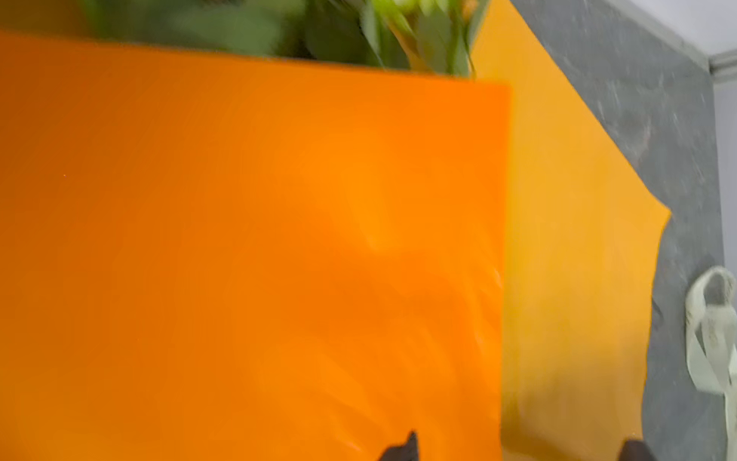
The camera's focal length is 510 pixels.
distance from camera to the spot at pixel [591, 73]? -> 42.1 cm
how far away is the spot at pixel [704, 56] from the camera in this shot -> 60.6 cm
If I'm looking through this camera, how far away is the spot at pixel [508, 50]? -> 35.5 cm
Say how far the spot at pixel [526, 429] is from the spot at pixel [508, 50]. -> 25.5 cm
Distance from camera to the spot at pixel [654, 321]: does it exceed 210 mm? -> Yes
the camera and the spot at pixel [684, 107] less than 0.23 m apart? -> No
